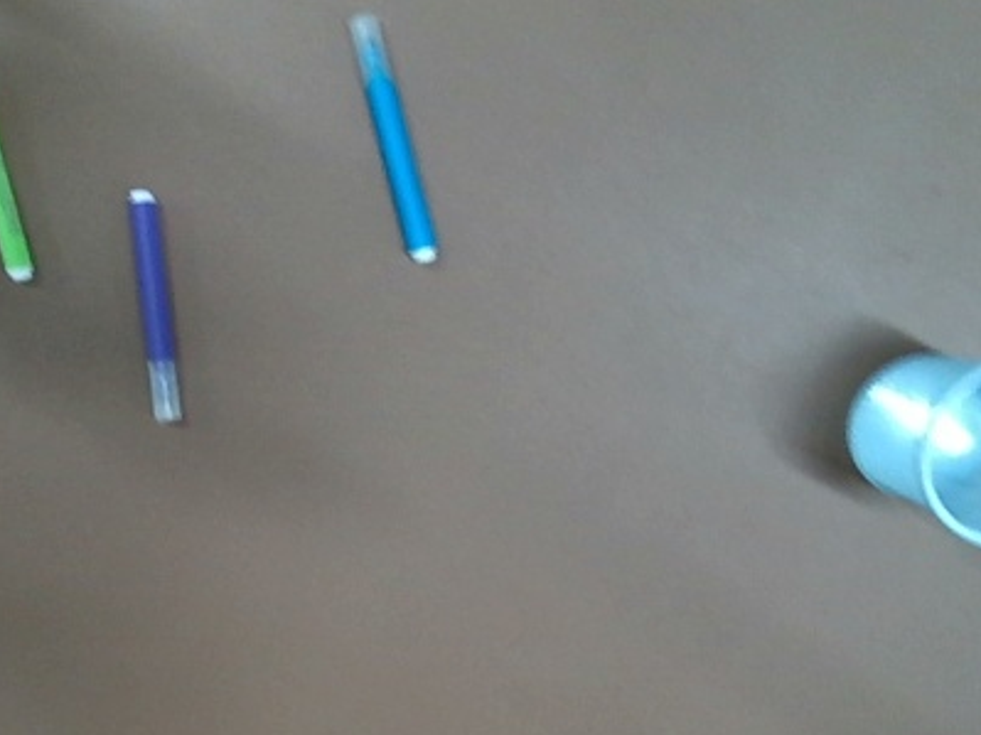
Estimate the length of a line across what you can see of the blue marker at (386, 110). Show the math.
Real size ≈ 13.7 cm
Endpoints: (362, 16), (426, 264)
Size in the image = √((426 − 362)² + (264 − 16)²) = 256 px
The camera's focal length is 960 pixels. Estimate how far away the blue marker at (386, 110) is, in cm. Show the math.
Depth = focal length × real size / size in the image = 960 × 13.7 / 256 = 51.4 cm
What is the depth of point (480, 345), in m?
0.547
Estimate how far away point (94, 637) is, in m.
0.617
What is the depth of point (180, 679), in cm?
61.6
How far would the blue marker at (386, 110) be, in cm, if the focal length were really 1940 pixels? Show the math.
Depth = focal length × real size / size in the image = 1940 × 13.7 / 256 = 103.8 cm
